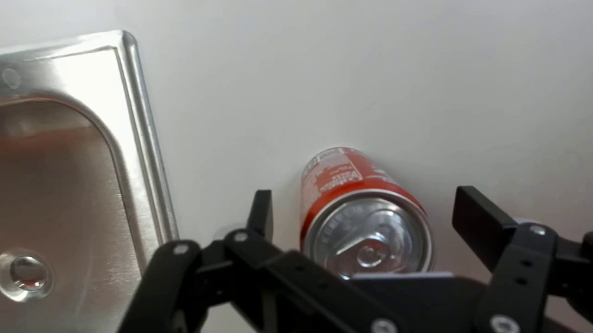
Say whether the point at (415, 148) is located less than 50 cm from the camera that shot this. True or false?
True
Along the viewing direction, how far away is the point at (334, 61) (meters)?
0.225 m
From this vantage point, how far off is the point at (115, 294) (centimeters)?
26.5 cm
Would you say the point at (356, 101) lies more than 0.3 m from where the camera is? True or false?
False
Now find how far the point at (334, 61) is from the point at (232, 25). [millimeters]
70 mm
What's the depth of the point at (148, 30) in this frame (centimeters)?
22.4 cm
